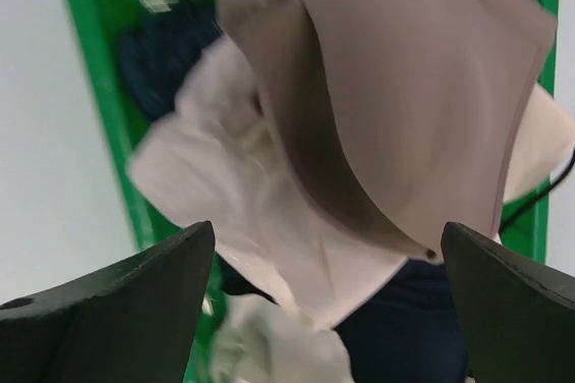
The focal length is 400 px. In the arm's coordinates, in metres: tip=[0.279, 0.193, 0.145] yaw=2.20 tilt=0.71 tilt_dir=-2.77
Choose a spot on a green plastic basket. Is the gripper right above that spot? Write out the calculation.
Green plastic basket: pixel (115, 130)
Spot straight below the gripper: (303, 197)
Gap right in the image ≈ -0.086 m
Gap up in the image ≈ 0.031 m
Image right, in the arm's axes = (cos(yaw), sin(yaw)) = (cos(2.20), sin(2.20)) = (-0.589, 0.808)
Image up, in the arm's axes = (-sin(yaw), cos(yaw)) = (-0.808, -0.589)
Move = gap right · image right + gap up · image up = -0.086 · (-0.589, 0.808) + 0.031 · (-0.808, -0.589) = (0.026, -0.088) m
New position = tip + move = (0.279, 0.193) + (0.026, -0.088) = (0.305, 0.105) m
Length of the move = √(0.026² + (-0.088)²) = 0.092 m
Lined up (within 0.02 m)? 0.092 ≥ 0.02, so no
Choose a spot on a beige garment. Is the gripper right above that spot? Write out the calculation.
Beige garment: pixel (407, 92)
Spot straight below the gripper: (303, 197)
Gap right in the image ≈ 0.048 m
Gap up in the image ≈ 0.048 m
Image right, in the arm's axes = (cos(yaw), sin(yaw)) = (cos(2.20), sin(2.20)) = (-0.589, 0.808)
Image up, in the arm's axes = (-sin(yaw), cos(yaw)) = (-0.808, -0.589)
Move = gap right · image right + gap up · image up = 0.048 · (-0.589, 0.808) + 0.048 · (-0.808, -0.589) = (-0.067, 0.011) m
New position = tip + move = (0.279, 0.193) + (-0.067, 0.011) = (0.212, 0.204) m
Length of the move = √((-0.067)² + 0.011²) = 0.068 m
Lined up (within 0.02 m)? 0.068 ≥ 0.02, so no
